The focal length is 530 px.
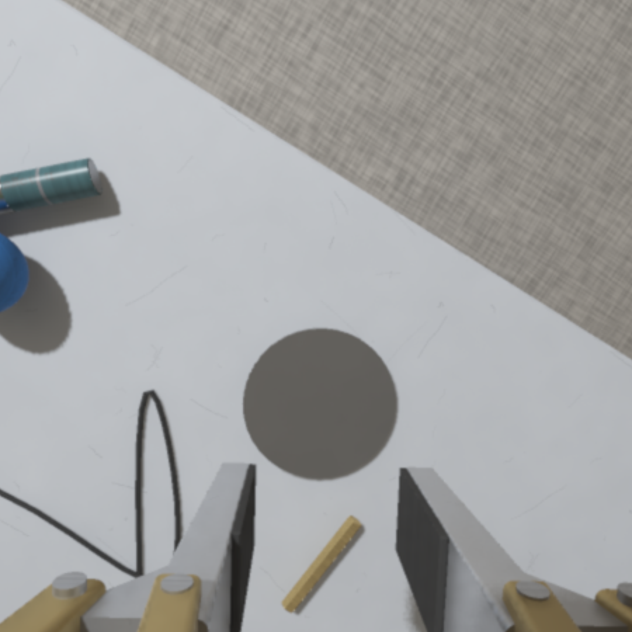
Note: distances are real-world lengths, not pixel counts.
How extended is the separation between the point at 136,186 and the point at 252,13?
0.705 m

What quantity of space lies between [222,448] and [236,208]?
5.30 inches

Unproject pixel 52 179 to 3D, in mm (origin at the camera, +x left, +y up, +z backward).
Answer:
(129, 66, -259)

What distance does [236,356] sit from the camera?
0.962 feet

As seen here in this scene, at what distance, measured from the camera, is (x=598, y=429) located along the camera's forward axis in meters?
0.316

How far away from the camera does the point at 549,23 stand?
35.35 inches

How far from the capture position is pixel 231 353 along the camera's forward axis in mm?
293

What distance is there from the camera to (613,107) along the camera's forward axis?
3.020 ft

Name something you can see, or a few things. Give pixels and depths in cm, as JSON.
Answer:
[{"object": "coaster", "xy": [319, 402], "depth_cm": 29.6}, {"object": "battery", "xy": [28, 188], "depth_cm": 25.8}]

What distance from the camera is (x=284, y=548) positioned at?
1.006 feet

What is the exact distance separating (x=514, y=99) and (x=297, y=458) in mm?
824

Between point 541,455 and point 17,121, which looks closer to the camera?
point 17,121

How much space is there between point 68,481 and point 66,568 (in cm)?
5.4

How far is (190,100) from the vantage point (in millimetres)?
279

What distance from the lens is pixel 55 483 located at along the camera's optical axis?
0.955 feet

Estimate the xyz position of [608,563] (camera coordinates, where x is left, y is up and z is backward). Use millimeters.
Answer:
(-184, -156, -326)
